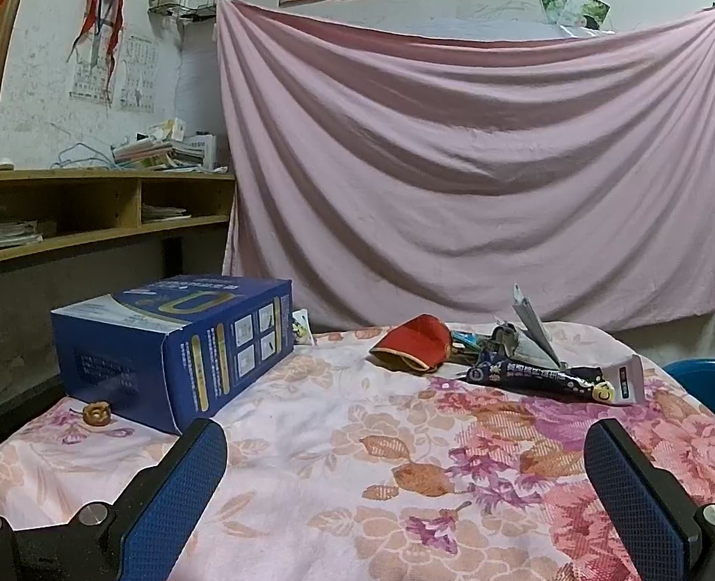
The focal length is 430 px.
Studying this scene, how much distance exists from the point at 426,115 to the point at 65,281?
118.5 centimetres

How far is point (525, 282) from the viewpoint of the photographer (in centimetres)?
120.3

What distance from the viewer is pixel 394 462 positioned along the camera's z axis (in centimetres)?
24.0

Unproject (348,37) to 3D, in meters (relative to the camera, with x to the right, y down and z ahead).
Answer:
(-0.047, -0.801, 1.185)

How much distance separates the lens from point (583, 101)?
108.0 centimetres

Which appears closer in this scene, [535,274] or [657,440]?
[657,440]

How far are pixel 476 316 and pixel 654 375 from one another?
0.880 metres

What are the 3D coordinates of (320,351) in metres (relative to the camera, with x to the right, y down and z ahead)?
(-0.036, 0.059, 0.418)

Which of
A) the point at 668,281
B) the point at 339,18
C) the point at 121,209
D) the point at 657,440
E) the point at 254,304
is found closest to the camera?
the point at 657,440

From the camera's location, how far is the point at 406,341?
396mm

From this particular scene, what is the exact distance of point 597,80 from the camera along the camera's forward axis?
105.1 centimetres

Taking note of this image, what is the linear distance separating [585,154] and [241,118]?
107.6 centimetres

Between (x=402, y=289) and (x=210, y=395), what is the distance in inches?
40.22

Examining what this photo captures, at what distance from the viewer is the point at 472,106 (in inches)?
45.79

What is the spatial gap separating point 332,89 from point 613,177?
915 mm

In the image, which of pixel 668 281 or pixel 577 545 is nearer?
pixel 577 545

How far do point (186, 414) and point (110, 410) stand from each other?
70mm

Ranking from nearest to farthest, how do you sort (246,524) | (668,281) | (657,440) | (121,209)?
1. (246,524)
2. (657,440)
3. (121,209)
4. (668,281)

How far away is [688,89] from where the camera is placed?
38.22 inches

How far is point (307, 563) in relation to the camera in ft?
0.510

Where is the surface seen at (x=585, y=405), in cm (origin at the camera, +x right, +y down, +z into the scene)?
(18.0, 9.1, 29.6)

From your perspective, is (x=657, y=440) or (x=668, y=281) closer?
(x=657, y=440)

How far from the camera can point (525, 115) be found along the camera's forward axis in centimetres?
113.5
